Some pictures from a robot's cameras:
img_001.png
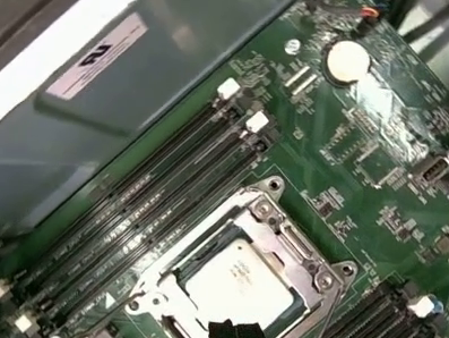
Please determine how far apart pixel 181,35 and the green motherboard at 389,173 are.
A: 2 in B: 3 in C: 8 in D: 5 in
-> D
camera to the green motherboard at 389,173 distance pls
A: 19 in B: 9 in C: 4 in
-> B
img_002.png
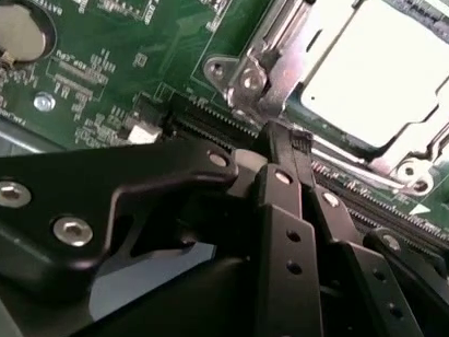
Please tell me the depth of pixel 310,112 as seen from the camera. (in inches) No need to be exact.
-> 6 in
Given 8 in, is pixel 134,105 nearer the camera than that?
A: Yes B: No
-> A
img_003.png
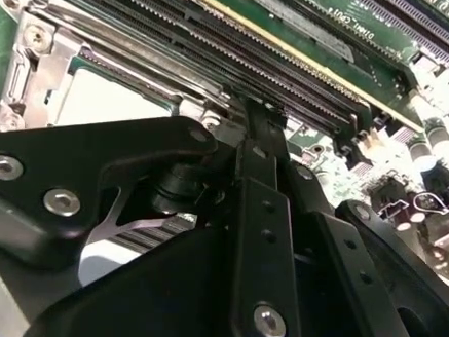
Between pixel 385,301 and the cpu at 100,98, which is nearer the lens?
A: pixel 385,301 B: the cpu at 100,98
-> A
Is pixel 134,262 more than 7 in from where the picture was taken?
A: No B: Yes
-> A
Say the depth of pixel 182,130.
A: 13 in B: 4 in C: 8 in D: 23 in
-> B
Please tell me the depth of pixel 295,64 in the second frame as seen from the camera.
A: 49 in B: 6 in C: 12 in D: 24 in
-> B
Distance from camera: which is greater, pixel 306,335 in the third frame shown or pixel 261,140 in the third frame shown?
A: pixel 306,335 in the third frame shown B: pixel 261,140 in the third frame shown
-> B
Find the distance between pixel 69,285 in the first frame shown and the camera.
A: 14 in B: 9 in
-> B
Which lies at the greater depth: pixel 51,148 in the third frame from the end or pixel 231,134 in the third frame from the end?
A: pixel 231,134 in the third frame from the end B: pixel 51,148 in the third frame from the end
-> A
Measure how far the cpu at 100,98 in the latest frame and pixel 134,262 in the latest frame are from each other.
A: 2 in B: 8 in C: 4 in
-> C
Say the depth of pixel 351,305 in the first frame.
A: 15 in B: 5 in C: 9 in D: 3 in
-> C
